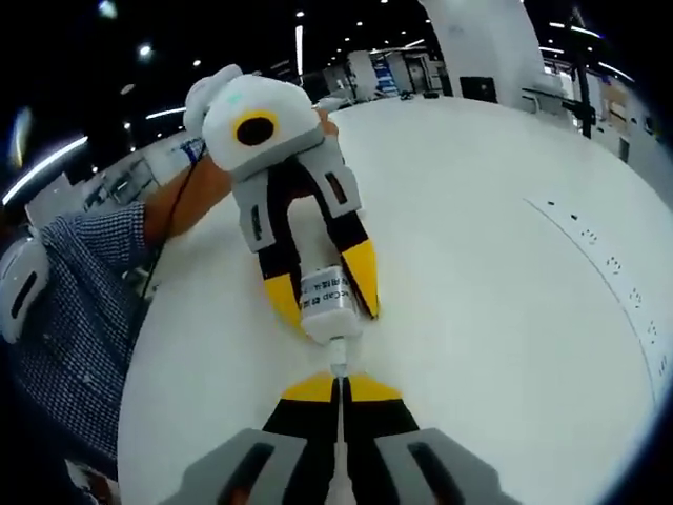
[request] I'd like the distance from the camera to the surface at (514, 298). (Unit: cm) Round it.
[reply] 12
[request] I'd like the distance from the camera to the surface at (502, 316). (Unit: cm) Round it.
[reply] 12
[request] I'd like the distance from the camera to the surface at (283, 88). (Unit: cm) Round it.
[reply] 8
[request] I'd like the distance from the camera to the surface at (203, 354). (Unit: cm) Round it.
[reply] 17
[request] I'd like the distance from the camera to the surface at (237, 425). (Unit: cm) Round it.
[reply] 12
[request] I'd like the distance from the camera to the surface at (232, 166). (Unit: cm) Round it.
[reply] 11
